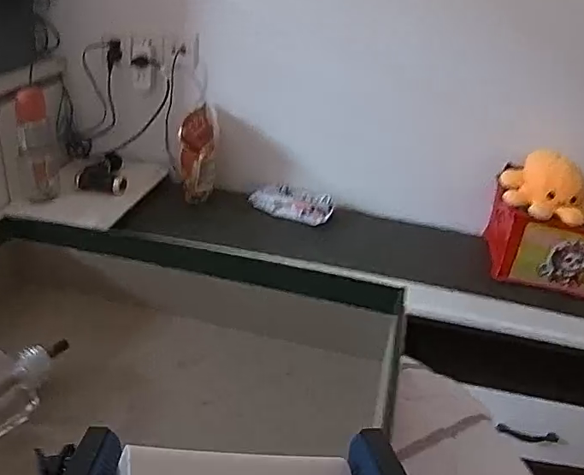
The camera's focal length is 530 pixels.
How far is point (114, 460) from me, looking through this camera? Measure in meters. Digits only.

0.094

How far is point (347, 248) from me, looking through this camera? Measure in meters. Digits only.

1.098

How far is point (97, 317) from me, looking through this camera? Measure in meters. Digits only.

0.327

